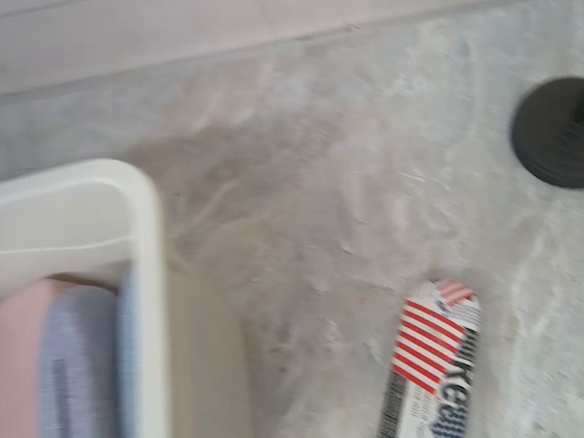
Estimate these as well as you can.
<question>distance from camera to the flag-print case near (431, 386)? No need to be exact.</question>
<answer>271 mm</answer>
<question>distance from camera to the point at (213, 139)? No need to be exact.</question>
<answer>483 mm</answer>
<question>distance from camera to the black-based stand near (573, 133)? No need to be exact.</question>
<answer>340 mm</answer>
